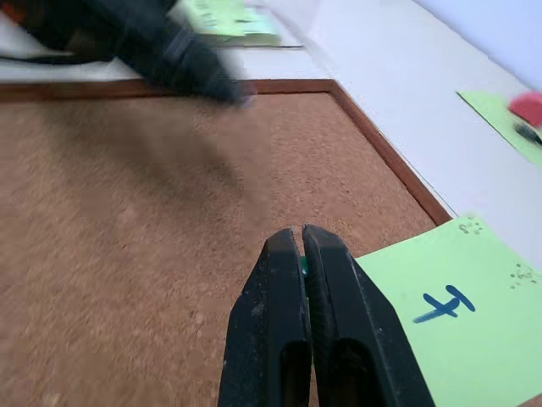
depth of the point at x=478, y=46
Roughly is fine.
About 55cm.

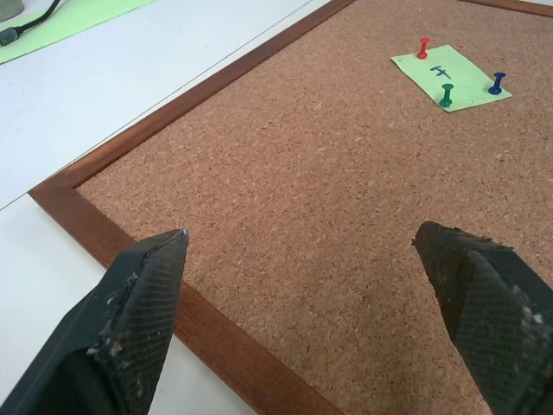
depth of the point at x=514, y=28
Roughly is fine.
About 27cm.

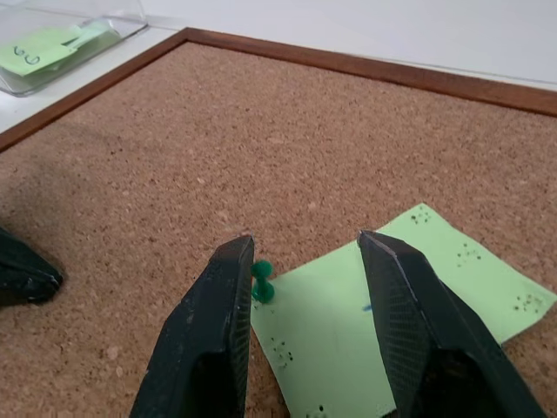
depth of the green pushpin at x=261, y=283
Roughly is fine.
About 11cm.

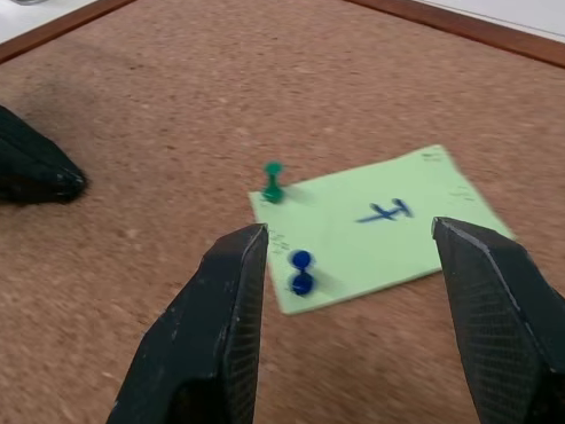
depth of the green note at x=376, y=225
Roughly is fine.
About 15cm.

